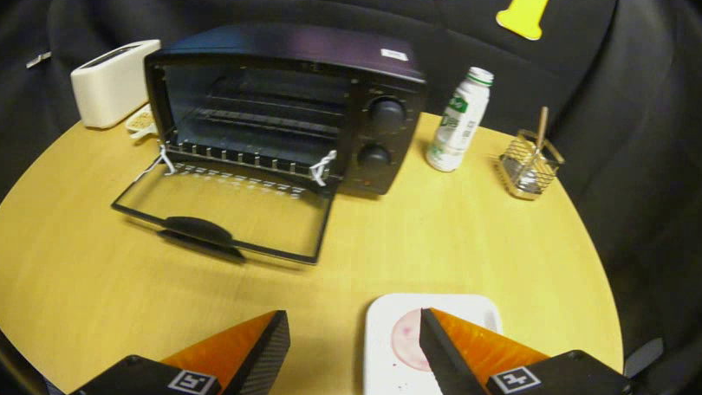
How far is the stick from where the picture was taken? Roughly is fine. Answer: around 43 cm
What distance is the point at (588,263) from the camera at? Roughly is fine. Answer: around 35 cm
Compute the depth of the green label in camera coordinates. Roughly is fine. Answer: around 39 cm
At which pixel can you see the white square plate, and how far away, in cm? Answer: (403,373), 22 cm
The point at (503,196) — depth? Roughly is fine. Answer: around 44 cm
